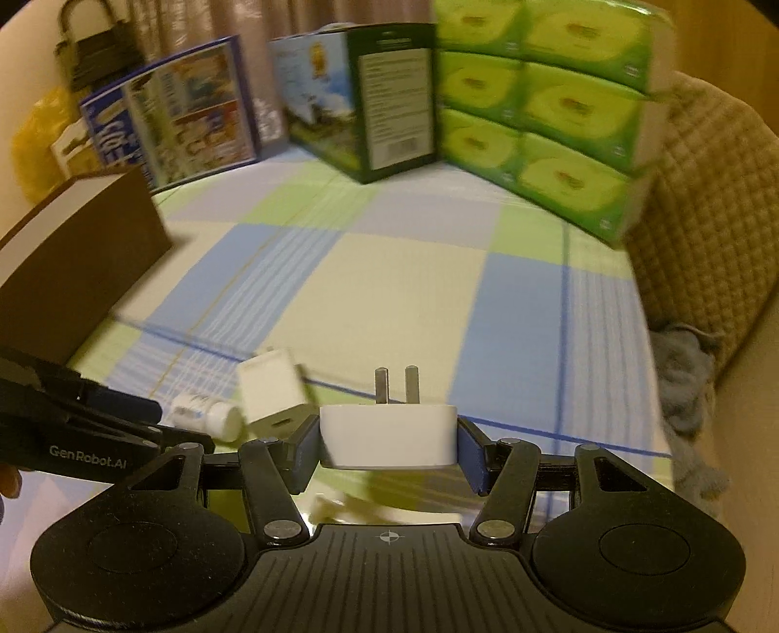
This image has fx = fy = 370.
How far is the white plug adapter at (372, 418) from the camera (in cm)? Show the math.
Real span ≈ 4.9 cm
Endpoints: (319, 420), (456, 417)
Span in pixels = √((456 - 319)² + (420 - 417)²) = 137 px
Distance = focal length · real span / span in pixels = 370 · 4.9 / 137 = 13.2 cm
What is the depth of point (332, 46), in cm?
30.6
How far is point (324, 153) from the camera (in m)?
0.470
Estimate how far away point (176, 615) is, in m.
0.032
